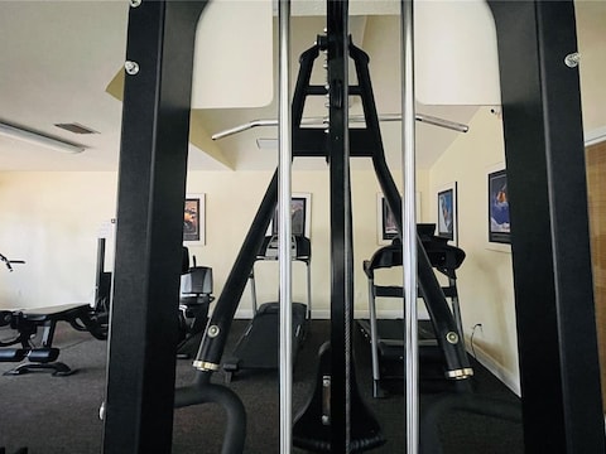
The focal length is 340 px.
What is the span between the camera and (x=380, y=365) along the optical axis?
117 inches

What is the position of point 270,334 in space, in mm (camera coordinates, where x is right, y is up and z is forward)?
(-350, -1215, 3869)

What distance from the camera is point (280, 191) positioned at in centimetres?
82

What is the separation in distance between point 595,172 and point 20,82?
366 cm

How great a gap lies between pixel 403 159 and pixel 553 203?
0.34 metres

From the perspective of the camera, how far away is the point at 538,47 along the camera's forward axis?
2.38 feet

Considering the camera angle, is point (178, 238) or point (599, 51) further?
point (599, 51)

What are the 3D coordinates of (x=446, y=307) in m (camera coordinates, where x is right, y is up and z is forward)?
(0.45, -0.25, 1.04)

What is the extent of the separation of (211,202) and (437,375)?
12.9ft

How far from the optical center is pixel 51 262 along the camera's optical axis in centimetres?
566

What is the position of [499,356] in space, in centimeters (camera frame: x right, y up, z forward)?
(176, -116, 295)

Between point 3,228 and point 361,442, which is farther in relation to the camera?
point 3,228

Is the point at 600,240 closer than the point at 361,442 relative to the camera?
No

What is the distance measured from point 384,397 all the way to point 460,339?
2.03m

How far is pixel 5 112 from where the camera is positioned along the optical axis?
2.89 m

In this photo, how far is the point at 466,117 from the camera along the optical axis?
11.1 ft

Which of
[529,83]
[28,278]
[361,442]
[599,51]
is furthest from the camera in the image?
[28,278]

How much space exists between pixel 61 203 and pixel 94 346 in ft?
8.62

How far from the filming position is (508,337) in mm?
2808

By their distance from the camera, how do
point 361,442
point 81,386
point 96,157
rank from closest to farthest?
1. point 361,442
2. point 81,386
3. point 96,157

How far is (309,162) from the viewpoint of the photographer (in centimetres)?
472

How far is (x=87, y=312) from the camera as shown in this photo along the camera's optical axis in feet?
12.3

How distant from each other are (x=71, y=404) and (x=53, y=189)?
4.06 metres
